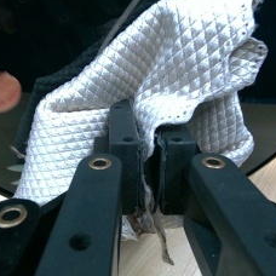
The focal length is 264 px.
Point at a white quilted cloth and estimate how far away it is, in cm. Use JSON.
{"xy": [169, 76], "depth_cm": 9.4}
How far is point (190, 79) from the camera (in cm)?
9.1
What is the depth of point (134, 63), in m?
0.097
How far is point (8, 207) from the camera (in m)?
0.062
